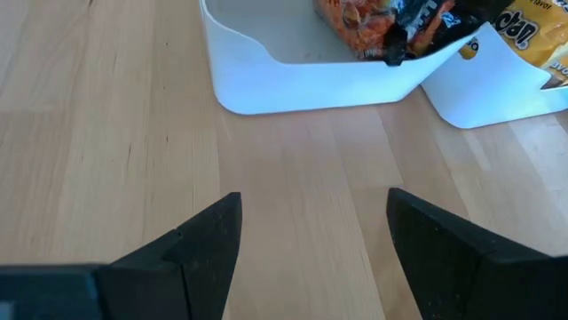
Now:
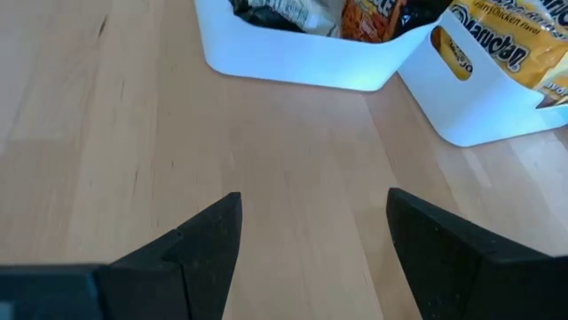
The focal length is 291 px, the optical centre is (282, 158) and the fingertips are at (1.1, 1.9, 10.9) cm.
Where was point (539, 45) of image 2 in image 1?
[549, 21]
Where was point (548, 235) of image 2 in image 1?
[545, 219]
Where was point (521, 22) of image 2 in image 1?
out of view
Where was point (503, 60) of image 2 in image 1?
[511, 37]
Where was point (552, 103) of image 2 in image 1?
[557, 84]
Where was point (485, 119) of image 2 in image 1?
[486, 101]
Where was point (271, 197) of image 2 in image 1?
[269, 190]
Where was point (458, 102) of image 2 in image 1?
[461, 86]
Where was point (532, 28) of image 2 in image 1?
[542, 3]
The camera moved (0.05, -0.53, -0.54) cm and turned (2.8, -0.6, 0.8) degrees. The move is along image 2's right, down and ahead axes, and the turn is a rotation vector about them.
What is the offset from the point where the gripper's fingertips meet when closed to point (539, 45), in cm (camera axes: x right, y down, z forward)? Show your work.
Same point in image 1: (549, 21)
Lens distortion: small
With the camera's turn undone = (549, 21) rotated by (-2.8, 0.6, -0.8) degrees = (547, 33)
Shift in y = 33 - 45 = -12 px
Pixels from centre = 33 - 158 = -125 px
Depth = (focal length * move down - pixels from centre * move ahead) / shift = (291 * (-0.53) - (-125) * (-0.54)) / (-12) = (-154.23 - 67.5) / (-12) = -221.73 / (-12) = 18.5 cm
Right of the camera: about 16.5 cm
Down from the camera: about -7.3 cm
Offset = (right, down, depth) - fingertips = (16.5, -7.3, 18.5) - (1.1, 1.9, 10.9) = (15.4, -9.2, 7.6) cm
Would closing now pinch that exact spot? no
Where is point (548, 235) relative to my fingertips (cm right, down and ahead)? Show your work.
Same point in image 1: (545, 219)
Lens distortion: small
With the camera's turn undone = (545, 219) rotated by (-2.8, 0.6, -0.8) degrees = (555, 231)
Shift in x = 555 - 548 = 7 px, too small to triangulate
Estimated depth: about 23.5 cm
Right of the camera: about 21.7 cm
Down from the camera: about 6.2 cm
Offset = (right, down, depth) - fingertips = (21.7, 6.2, 23.5) - (1.1, 1.9, 10.9) = (20.6, 4.3, 12.6) cm
Would closing now pinch that exact spot? no
